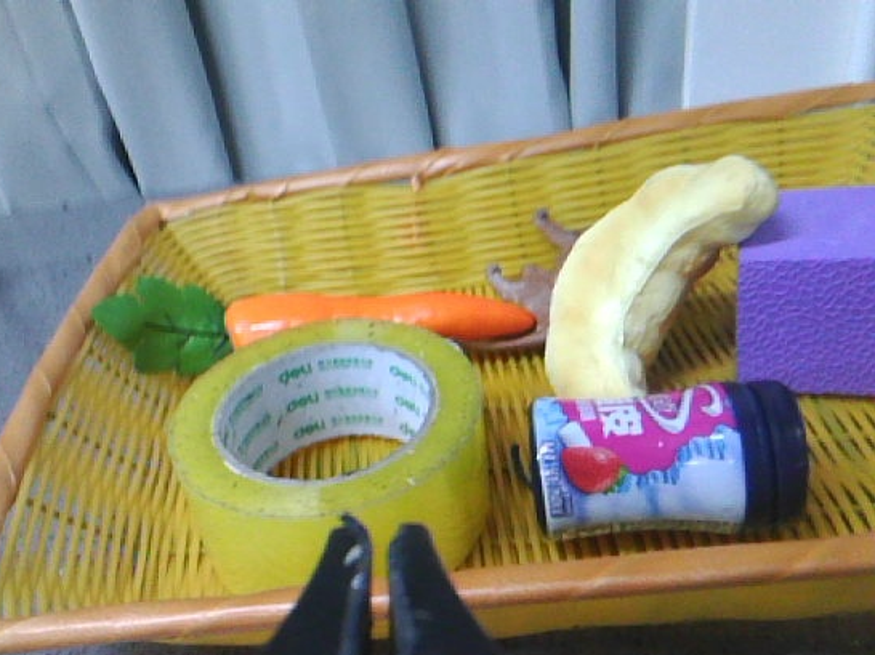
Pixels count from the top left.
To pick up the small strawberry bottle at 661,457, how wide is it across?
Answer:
4 cm
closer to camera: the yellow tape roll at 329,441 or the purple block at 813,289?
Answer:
The purple block
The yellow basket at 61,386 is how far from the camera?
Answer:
31 cm
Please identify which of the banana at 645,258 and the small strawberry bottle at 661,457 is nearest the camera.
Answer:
The small strawberry bottle
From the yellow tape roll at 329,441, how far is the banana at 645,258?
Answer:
15 cm
